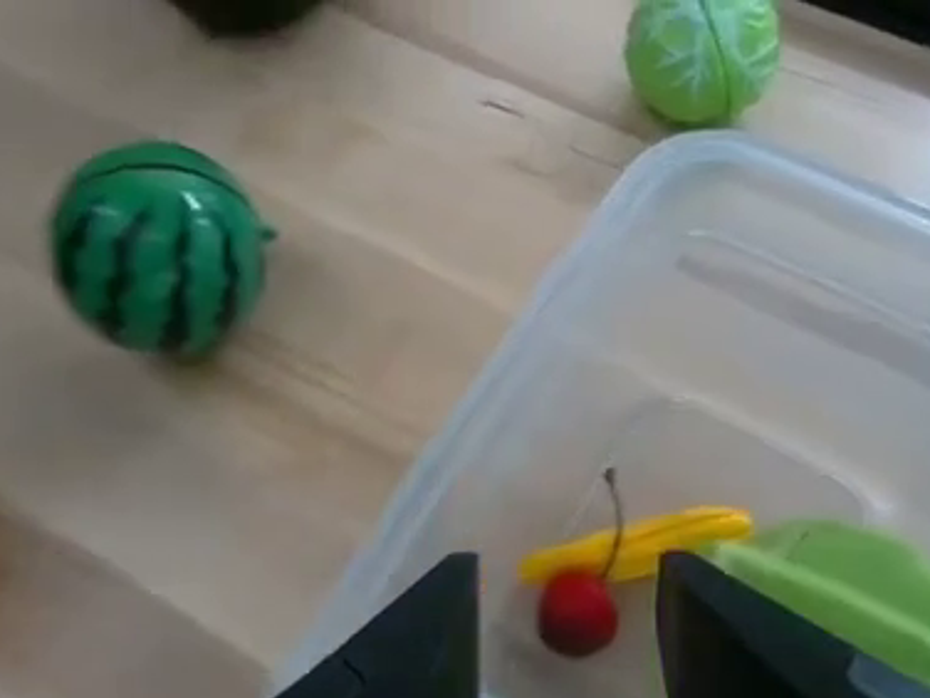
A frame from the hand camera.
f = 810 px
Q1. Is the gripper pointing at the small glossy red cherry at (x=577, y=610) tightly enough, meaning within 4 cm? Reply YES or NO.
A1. NO

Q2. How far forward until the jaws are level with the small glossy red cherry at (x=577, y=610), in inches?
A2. 3.7 in

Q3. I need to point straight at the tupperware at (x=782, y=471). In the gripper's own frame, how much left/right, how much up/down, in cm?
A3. right 7.5 cm / down 3.6 cm

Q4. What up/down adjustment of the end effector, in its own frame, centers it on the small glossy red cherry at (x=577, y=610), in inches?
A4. down 2.4 in

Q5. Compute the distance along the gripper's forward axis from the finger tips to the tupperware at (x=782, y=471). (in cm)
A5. 13.0 cm

